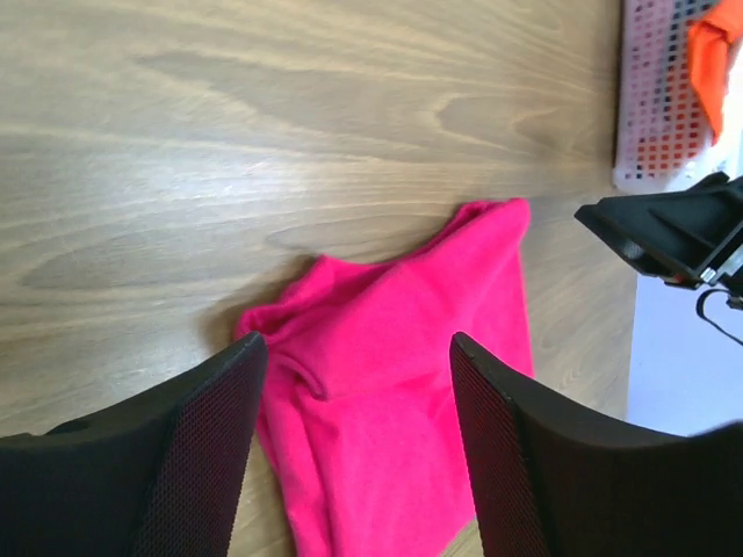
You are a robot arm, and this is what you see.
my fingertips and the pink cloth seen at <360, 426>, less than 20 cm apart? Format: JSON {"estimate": true}
